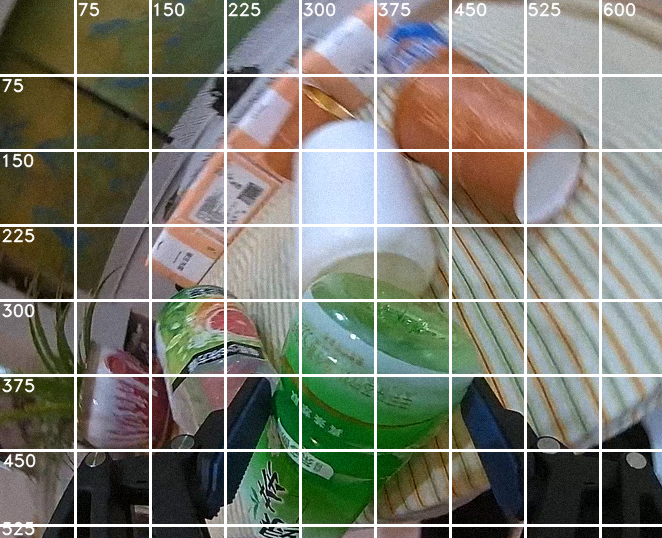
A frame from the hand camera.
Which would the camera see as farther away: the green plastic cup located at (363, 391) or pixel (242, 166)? pixel (242, 166)
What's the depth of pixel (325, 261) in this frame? approximately 140 mm
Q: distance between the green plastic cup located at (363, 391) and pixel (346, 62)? approximately 324 mm
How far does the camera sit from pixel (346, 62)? approximately 290 mm
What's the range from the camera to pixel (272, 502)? approximately 105 mm
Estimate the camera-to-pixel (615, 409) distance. approximately 80 mm
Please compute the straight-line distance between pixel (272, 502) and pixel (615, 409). approximately 142 mm
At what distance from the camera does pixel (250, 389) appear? approximately 101 mm
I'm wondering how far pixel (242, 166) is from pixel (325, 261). approximately 269 mm
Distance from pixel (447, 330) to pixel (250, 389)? approximately 70 mm
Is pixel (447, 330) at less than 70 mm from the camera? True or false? false
